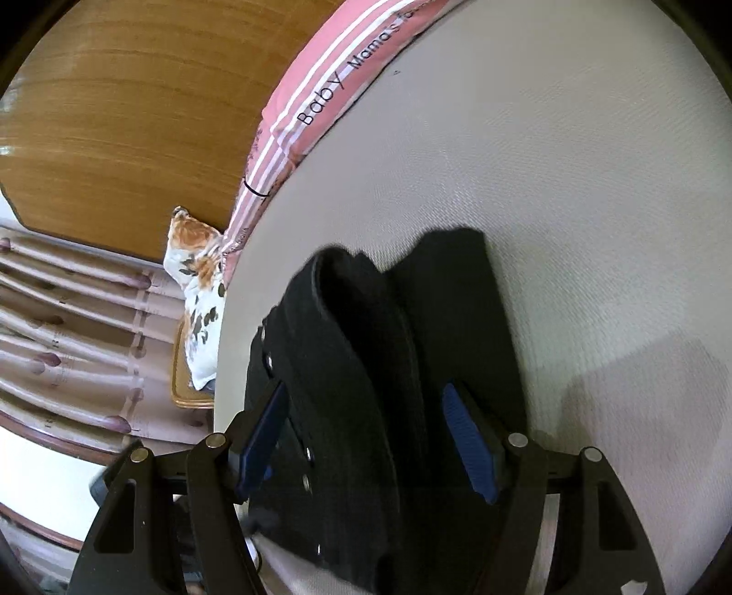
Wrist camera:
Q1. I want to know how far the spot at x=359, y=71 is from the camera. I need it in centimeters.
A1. 25.8 centimeters

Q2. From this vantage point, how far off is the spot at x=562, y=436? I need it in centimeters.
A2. 7.4 centimeters

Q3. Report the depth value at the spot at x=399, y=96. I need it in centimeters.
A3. 22.1 centimeters

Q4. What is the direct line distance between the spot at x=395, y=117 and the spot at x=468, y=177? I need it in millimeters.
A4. 132 millimeters

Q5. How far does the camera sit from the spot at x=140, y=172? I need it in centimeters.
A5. 53.8 centimeters

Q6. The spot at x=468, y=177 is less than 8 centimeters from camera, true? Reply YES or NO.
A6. NO

